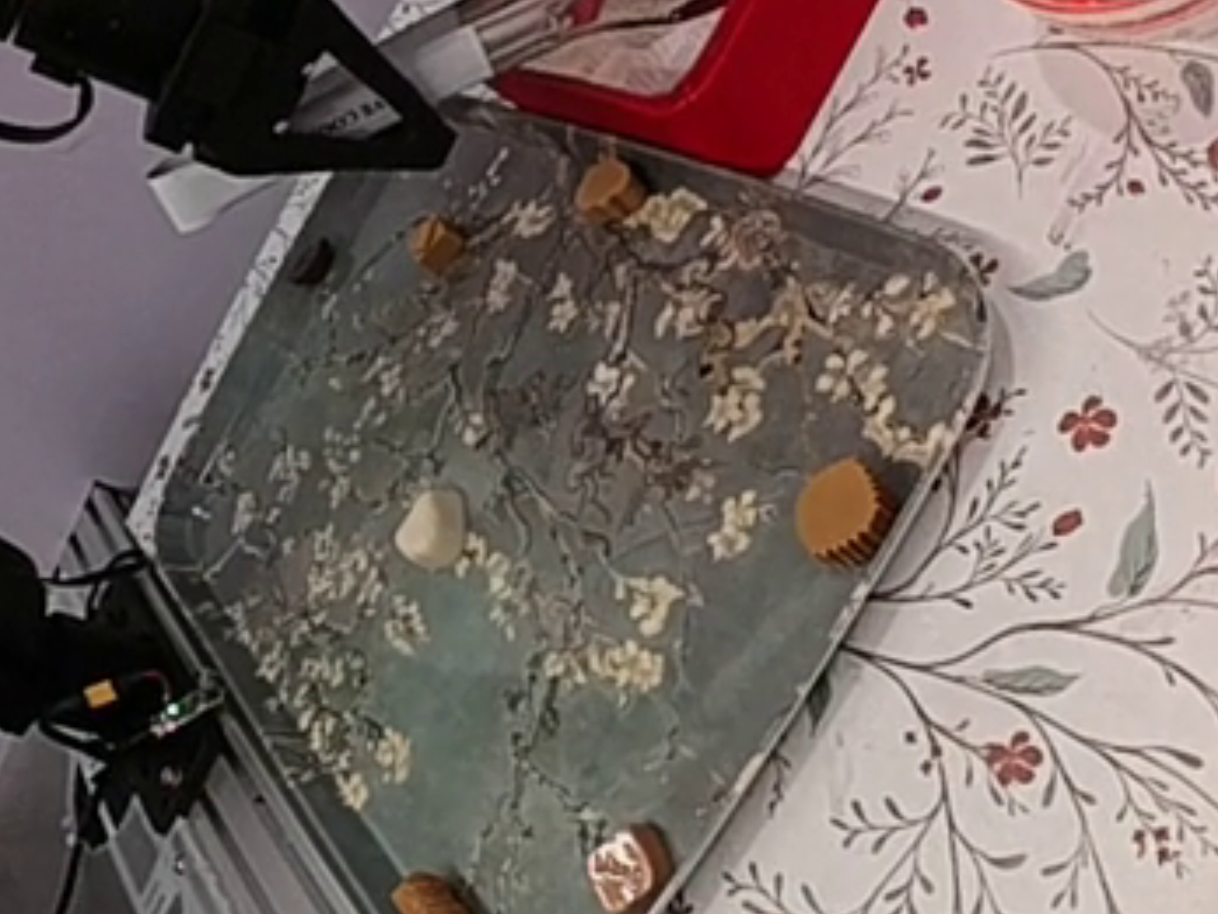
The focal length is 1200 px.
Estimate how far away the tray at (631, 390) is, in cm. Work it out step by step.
Physical span: about 30.8 cm
Opposite edges: (333, 856), (720, 174)
Apparent span = sqrt((720 - 333)^2 + (856 - 174)^2) = 784 px
Depth = focal length * physical span / apparent span = 1200 * 30.8 / 784 = 47.1 cm
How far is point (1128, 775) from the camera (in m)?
0.270
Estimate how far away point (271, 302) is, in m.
0.675
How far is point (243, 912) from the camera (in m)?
0.526
